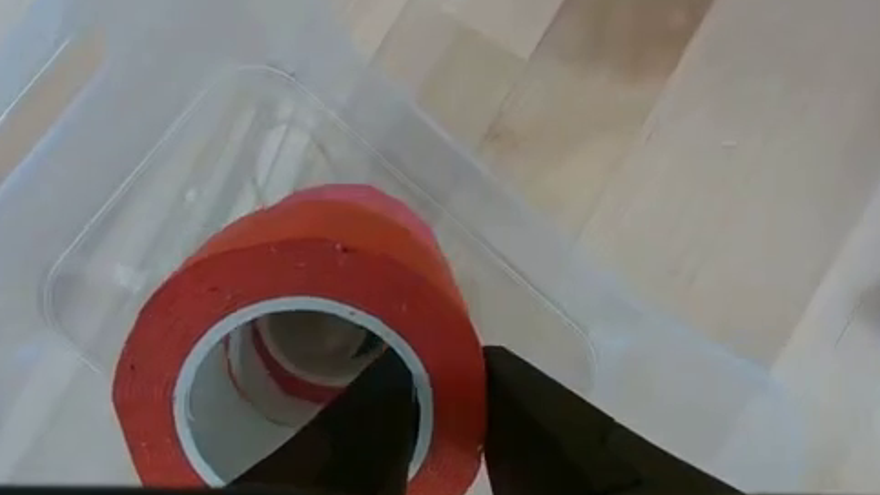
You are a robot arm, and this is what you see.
### Need the left-right offset of the red tape roll at pixel (332, 248) wrt the fingertips.
0.018 metres left.

### image from the wrist: is it up or down to get on the red tape roll at pixel (332, 248)
Up.

